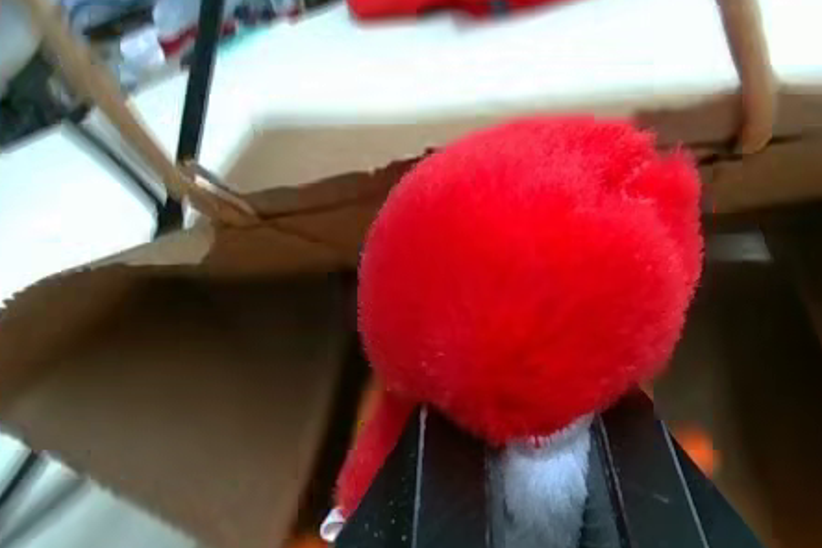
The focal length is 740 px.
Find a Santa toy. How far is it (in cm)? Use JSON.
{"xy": [532, 261], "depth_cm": 7.1}
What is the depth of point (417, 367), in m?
0.08
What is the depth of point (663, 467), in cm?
7.1
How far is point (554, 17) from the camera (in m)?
0.64
